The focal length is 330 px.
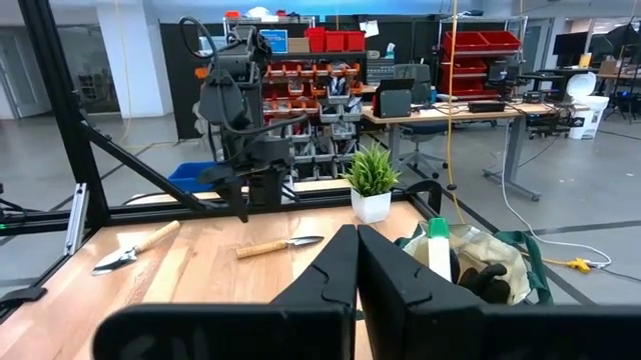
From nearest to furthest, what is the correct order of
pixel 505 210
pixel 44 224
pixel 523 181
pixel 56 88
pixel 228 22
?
pixel 56 88
pixel 44 224
pixel 505 210
pixel 523 181
pixel 228 22

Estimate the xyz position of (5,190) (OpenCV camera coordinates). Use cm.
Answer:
(-299.4, 8.6, 302.0)

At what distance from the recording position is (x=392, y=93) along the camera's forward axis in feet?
7.463

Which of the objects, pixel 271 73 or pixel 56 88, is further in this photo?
pixel 271 73

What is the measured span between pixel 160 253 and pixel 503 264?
1.902ft

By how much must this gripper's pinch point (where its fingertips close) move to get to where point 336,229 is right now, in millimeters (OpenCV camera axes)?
(19, 84, 581)

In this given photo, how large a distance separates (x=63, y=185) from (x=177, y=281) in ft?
11.358

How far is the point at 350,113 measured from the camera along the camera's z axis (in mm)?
2333

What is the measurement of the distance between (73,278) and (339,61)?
2.054 meters

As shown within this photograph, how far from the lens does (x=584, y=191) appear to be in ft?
9.675

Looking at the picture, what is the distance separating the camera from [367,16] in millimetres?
4667

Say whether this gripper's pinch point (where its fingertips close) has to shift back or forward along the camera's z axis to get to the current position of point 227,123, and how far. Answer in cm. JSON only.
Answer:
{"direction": "forward", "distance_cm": 35.9}

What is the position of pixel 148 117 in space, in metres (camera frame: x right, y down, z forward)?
(-2.910, -1.075, 5.380)

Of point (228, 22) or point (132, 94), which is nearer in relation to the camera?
point (228, 22)

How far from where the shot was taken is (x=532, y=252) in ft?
1.205

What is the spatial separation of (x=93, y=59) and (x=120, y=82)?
509mm

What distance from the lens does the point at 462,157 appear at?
3.973 meters

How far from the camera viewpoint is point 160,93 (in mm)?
5231

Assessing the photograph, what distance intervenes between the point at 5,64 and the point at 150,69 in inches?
80.58

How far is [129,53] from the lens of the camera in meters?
4.975

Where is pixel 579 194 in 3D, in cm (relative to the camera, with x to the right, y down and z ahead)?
(232.7, 11.8, 288.6)

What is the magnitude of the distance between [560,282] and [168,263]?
205.3 cm

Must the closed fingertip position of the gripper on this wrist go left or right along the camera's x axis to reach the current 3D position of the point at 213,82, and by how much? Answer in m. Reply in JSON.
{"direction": "left", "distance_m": 0.171}

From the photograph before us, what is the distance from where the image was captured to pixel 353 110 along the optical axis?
2340 mm

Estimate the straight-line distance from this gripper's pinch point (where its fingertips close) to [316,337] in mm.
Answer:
75

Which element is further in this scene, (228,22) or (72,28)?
(72,28)

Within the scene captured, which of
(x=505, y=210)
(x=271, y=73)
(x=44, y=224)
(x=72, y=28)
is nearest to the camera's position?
(x=44, y=224)
